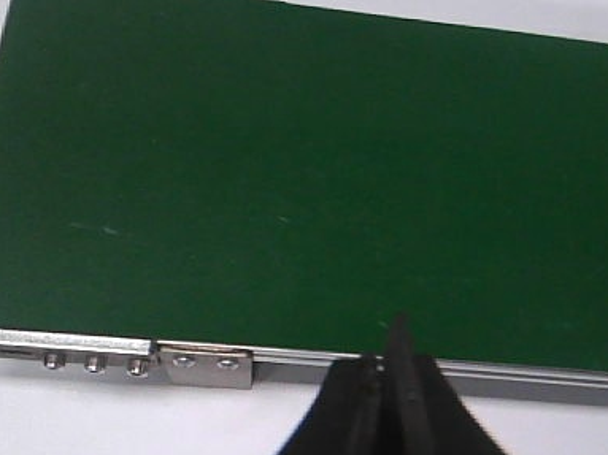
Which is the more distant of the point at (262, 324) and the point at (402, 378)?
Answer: point at (262, 324)
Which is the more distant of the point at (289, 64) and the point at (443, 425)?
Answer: point at (289, 64)
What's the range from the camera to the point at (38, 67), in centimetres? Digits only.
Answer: 32.0
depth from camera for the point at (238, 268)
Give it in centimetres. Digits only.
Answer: 29.4
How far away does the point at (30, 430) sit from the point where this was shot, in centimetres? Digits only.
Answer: 33.5
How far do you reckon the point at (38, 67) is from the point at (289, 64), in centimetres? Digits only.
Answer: 9.8
